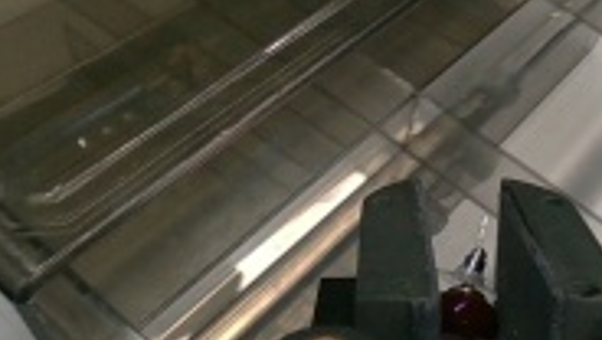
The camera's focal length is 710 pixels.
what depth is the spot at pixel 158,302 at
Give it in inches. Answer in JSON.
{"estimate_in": 8.0}

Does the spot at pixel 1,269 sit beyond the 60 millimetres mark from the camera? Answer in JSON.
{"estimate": true}

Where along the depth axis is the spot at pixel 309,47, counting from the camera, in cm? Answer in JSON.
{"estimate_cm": 12.7}

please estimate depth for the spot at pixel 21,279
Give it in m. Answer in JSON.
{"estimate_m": 0.096}

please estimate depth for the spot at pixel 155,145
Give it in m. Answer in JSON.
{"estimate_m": 0.112}

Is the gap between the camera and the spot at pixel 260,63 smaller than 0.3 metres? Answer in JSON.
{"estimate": true}

